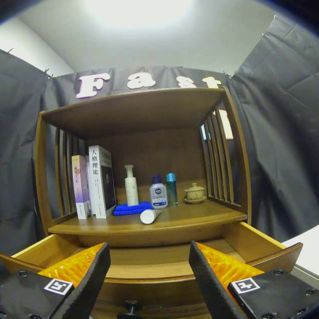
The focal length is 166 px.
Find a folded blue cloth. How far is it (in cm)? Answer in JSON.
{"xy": [132, 209], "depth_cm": 54.6}
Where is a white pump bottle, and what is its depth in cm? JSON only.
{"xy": [131, 186], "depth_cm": 60.1}
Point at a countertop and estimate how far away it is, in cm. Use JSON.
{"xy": [188, 220], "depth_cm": 40.2}
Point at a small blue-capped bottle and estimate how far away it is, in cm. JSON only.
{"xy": [158, 192], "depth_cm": 59.0}
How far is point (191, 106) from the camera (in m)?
0.457
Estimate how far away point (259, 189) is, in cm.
99.9
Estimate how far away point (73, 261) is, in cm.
10.0
